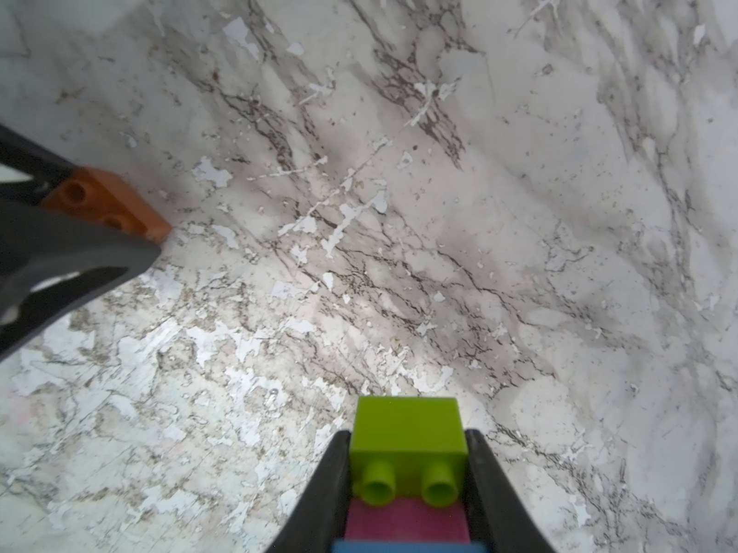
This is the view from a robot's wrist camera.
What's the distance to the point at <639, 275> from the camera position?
About 202 mm.
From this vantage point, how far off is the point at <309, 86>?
About 154 mm.
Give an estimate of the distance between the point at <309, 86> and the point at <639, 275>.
About 242 mm.
